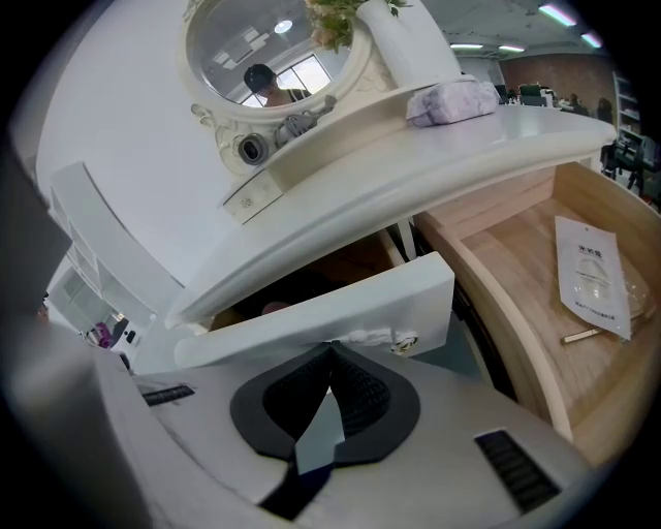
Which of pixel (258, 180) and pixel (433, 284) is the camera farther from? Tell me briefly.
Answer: Pixel (258, 180) is the farther one.
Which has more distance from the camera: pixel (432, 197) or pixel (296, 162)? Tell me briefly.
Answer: My answer is pixel (296, 162).
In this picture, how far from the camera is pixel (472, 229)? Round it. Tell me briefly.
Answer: Depth: 0.17 m.
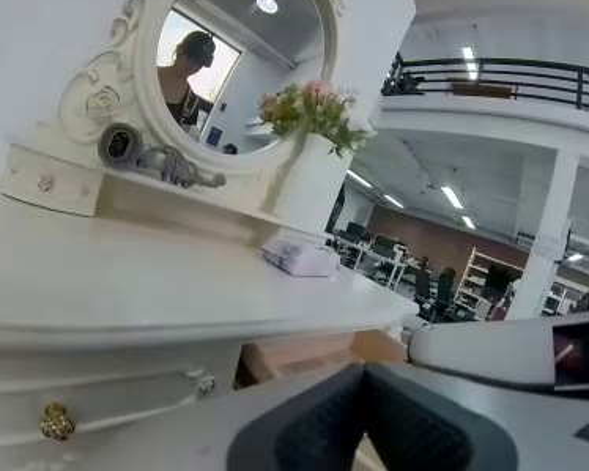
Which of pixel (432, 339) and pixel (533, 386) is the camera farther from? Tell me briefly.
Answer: Pixel (432, 339) is the farther one.
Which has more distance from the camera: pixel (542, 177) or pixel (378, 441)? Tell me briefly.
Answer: My answer is pixel (542, 177).
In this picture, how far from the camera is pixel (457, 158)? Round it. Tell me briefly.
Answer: Depth: 2.86 m.
